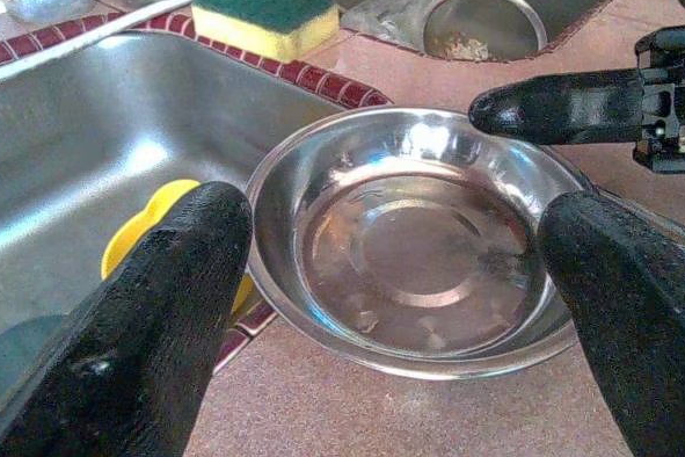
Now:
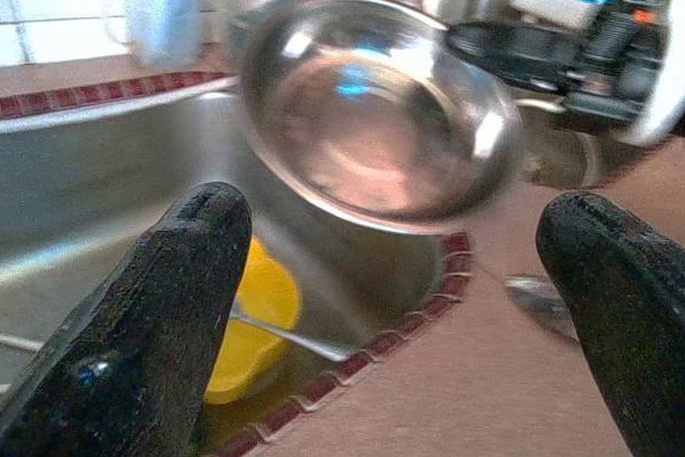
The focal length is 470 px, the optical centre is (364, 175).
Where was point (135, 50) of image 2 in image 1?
[9, 3]
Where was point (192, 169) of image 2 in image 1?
[121, 129]
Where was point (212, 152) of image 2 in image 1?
[135, 102]
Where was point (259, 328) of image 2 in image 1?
hidden
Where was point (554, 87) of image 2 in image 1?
moved
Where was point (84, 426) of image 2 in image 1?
on the gripper
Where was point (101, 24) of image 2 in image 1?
out of view
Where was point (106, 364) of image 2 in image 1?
on the gripper
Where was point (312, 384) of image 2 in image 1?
[255, 304]
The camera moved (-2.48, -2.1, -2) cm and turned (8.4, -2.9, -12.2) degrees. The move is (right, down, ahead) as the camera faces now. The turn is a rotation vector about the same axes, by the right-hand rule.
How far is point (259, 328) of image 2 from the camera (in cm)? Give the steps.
Match in image 1: hidden, so can't triangulate
Depth ≈ 34.2 cm
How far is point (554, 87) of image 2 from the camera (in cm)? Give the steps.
Match in image 1: it moved, so can't triangulate
Depth ≈ 24.5 cm
